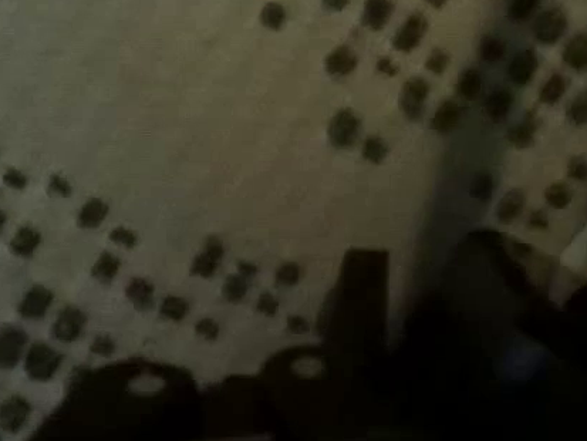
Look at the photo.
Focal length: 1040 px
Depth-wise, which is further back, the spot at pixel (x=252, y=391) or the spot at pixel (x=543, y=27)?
The spot at pixel (x=543, y=27).
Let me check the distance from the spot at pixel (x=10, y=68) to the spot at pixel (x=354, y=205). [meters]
About 0.060m.
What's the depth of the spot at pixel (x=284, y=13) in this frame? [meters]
About 0.169m.
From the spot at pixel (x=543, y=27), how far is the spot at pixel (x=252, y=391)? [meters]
About 0.088m.
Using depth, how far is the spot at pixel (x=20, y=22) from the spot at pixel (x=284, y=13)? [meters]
About 0.043m.
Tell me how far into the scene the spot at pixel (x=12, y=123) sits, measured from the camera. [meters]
About 0.169m.
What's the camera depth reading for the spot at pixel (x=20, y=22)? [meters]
About 0.167m.
